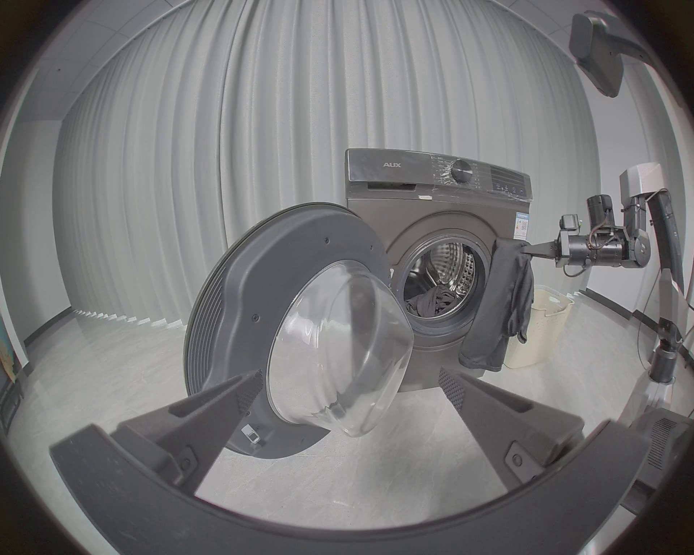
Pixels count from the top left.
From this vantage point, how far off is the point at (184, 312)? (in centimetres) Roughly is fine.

roughly 110 cm

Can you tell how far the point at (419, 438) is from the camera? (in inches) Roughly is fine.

roughly 19 in

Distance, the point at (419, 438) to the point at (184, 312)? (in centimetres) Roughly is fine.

roughly 159 cm

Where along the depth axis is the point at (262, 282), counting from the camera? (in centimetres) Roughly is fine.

roughly 18 cm

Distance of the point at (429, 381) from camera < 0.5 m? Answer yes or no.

no

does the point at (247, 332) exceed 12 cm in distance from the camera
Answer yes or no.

yes

